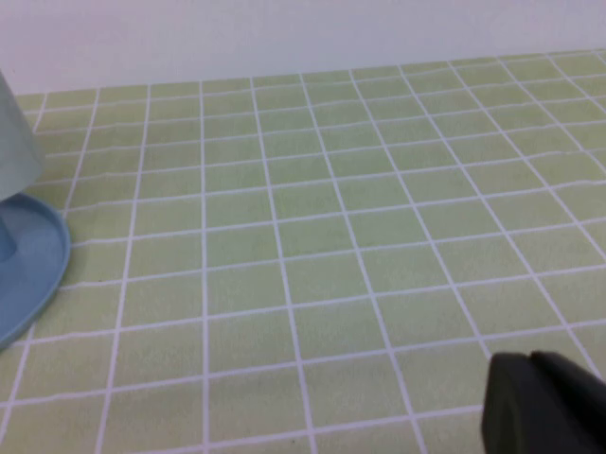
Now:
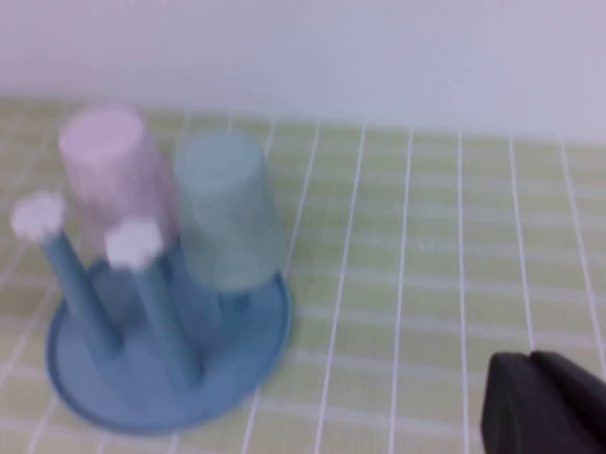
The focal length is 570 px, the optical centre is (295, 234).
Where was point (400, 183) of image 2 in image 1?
[193, 121]
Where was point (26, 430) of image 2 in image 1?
out of view
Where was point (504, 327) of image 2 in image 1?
[316, 219]
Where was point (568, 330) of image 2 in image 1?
[380, 210]
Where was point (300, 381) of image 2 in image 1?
[86, 314]
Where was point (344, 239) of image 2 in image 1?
[134, 176]
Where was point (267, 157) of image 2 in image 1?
[39, 119]
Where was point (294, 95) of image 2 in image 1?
[62, 53]
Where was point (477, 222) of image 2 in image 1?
[278, 140]
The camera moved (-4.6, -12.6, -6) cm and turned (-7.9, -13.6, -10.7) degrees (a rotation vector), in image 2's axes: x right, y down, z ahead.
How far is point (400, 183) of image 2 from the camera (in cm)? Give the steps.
In image 1: (193, 121)
Lens distortion: small
With the camera's turn undone = (193, 121) rotated by (7.9, 13.6, 10.7) degrees = (358, 33)
Shift in y = 33 - 183 = -150 px
Pixels from centre = 33 - 234 = -201 px
Depth = (focal length * move down - pixels from centre * move ahead) / shift = (570 * (-12.6) - (-201) * (-6)) / (-150) = (-7182 - 1206) / (-150) = -8388 / (-150) = 55.9 cm
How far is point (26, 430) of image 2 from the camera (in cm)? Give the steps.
In image 1: out of view, so can't triangulate
Depth by eye: about 40.7 cm
